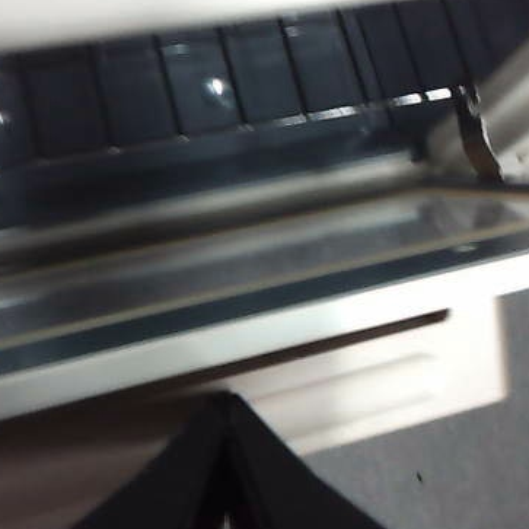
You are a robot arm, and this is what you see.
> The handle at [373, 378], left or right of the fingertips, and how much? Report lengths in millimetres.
right 35 mm
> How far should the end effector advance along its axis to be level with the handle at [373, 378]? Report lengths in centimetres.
3.4 cm
